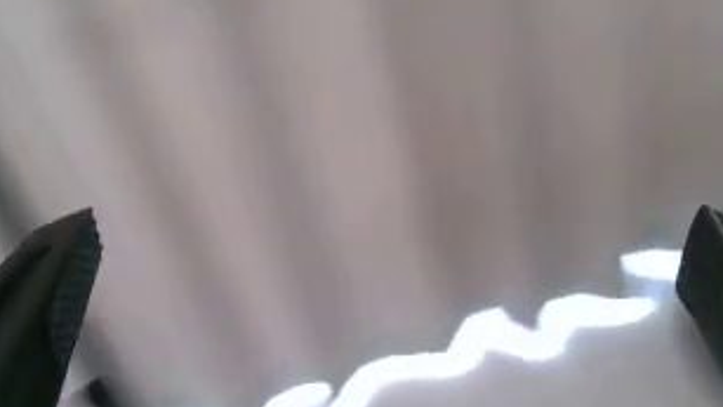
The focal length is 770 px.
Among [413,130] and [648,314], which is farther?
[648,314]

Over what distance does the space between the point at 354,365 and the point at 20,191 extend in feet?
2.244

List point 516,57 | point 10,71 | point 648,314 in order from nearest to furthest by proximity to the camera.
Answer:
point 10,71 < point 516,57 < point 648,314

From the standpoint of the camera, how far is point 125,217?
3.721 feet

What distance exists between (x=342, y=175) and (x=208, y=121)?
9.32 inches

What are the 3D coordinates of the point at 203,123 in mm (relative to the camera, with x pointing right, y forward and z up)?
(-224, 1080, 111)

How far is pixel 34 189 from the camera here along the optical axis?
3.487 ft

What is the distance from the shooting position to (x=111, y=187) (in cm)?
109.8

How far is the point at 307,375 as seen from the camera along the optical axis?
142.3 cm

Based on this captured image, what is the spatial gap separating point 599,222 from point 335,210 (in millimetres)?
502

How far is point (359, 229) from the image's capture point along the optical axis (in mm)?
1279

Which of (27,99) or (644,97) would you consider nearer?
(27,99)

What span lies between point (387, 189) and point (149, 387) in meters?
0.563

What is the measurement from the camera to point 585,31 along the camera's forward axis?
3.862ft

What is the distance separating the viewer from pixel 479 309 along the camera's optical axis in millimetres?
1463

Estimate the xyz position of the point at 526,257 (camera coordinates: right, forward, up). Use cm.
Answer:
(29.8, 140.6, -10.1)

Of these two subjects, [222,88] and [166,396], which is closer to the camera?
[222,88]

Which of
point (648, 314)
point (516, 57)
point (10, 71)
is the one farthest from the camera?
point (648, 314)

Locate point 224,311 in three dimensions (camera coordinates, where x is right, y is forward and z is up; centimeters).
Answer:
(-23.7, 130.1, -18.8)

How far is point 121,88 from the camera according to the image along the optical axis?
101.3 centimetres

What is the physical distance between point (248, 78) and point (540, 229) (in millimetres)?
612

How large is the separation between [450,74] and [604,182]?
15.25 inches

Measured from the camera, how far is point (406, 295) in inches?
54.36
